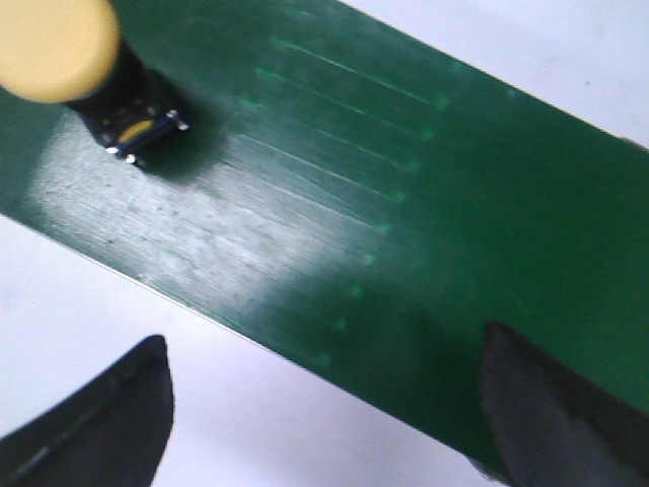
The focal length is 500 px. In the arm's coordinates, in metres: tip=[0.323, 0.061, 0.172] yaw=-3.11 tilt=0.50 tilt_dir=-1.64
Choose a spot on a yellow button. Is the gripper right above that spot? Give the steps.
Yellow button: at (59, 45)
Where the gripper would land: (321, 341)
Gap right in the picture ~ -0.070 m
Gap up in the picture ~ 0.085 m
Picture right, in the arm's axes = (cos(yaw), sin(yaw)) = (cos(-3.11), sin(-3.11)) = (-1.000, -0.032)
Picture up, in the arm's axes = (-sin(yaw), cos(yaw)) = (0.032, -1.000)
Move = gap right * picture right + gap up * picture up = -0.070 * (-1.000, -0.032) + 0.085 * (0.032, -1.000) = (0.073, -0.083) m
New position = tip + move = (0.323, 0.061) + (0.073, -0.083) = (0.396, -0.022) m
Distance to move = sqrt(0.073**2 + (-0.083)**2) = 0.111 m
Lined up (within 0.02 m)? 0.111 >= 0.02, so no
